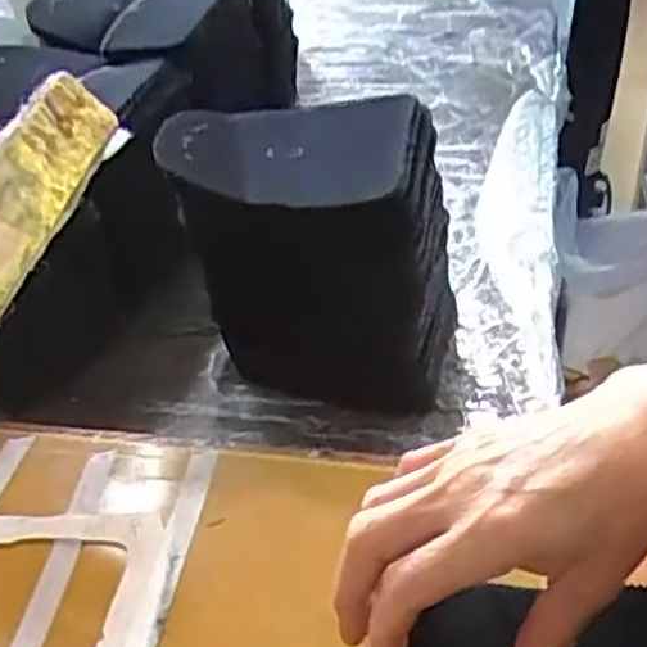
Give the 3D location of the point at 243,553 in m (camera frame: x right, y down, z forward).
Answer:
(-0.040, 0.115, 0.460)

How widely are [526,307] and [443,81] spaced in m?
0.32

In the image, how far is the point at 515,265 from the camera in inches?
26.25

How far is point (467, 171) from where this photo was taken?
2.501 feet

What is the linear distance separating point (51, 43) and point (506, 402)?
38.6 centimetres

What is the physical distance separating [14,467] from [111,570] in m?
0.08

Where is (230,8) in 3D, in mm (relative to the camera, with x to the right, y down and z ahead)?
(-65, -221, 666)

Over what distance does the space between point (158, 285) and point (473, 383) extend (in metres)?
0.23

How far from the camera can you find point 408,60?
0.91 meters

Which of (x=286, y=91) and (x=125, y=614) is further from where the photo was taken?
(x=286, y=91)

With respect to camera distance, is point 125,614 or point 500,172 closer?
point 125,614

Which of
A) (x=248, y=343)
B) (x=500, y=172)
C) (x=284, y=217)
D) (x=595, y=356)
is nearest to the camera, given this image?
(x=284, y=217)

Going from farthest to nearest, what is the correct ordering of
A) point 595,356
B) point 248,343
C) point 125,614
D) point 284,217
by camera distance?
1. point 595,356
2. point 248,343
3. point 284,217
4. point 125,614

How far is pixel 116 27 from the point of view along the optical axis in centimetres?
68.5

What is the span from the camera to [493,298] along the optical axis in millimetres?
645

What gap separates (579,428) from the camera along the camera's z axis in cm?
34.6

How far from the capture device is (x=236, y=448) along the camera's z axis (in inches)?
20.32

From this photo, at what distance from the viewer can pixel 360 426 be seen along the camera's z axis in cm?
57.7

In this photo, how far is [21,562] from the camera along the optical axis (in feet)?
1.58

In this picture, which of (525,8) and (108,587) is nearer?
(108,587)

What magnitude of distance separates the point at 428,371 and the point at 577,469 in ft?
0.81

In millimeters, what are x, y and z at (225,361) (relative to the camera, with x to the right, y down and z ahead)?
(-67, 26, 631)

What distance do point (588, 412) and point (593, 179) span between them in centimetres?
74.2
